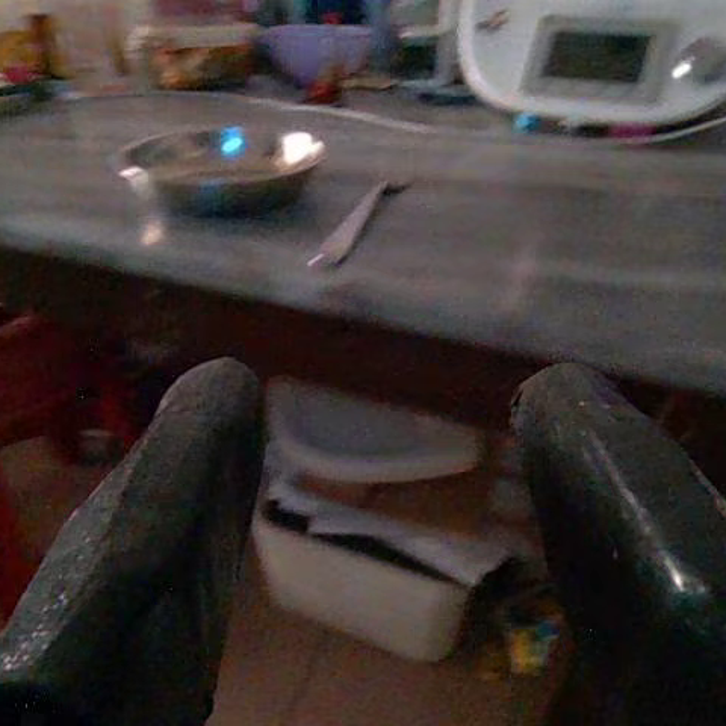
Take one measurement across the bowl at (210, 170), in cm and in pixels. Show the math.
Real size ≈ 12.1 cm
Edges: (118, 170), (312, 170)
Size in pixels = 312 − 118 = 194 px
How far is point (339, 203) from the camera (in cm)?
40.6
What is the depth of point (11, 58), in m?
0.739
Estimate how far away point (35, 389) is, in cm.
76.6
